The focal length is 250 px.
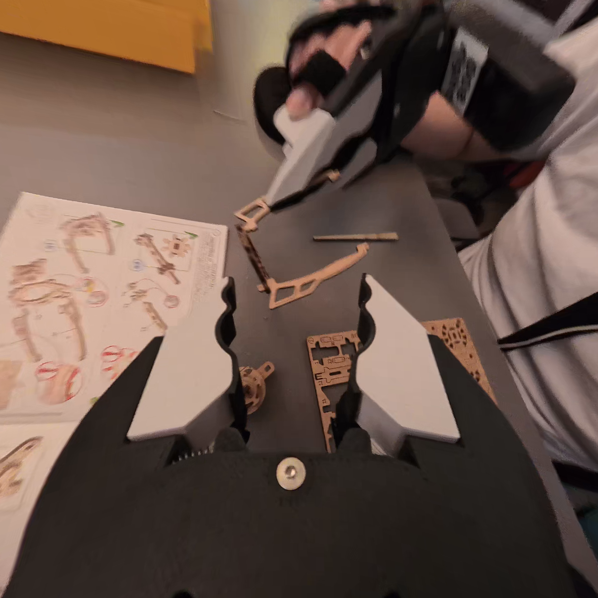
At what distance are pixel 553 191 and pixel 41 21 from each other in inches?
20.47

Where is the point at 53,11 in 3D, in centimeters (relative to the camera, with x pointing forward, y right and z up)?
(21.5, -21.1, 24.7)

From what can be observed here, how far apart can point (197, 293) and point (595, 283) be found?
0.351 m

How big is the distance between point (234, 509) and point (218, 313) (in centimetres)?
6.8

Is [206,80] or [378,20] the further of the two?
[206,80]

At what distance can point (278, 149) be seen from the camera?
27.7 centimetres

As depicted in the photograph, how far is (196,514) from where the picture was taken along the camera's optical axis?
45 mm

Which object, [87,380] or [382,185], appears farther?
[382,185]

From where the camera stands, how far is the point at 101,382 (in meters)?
0.154

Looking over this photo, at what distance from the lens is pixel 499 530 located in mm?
46

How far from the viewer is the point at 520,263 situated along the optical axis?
0.291 metres

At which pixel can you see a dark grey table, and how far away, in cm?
[129,155], 21.8 cm

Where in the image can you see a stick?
(356, 237)

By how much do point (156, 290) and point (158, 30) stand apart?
0.256m

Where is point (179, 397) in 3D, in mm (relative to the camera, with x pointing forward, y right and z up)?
(69, -33, -27)

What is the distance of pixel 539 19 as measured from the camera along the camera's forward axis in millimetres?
442

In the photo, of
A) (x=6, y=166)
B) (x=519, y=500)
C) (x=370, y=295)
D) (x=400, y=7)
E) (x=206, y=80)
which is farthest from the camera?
(x=206, y=80)

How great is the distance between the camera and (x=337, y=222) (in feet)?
0.871

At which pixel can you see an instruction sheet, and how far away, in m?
[97,291], 0.173 m

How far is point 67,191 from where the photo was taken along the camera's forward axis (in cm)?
19.1
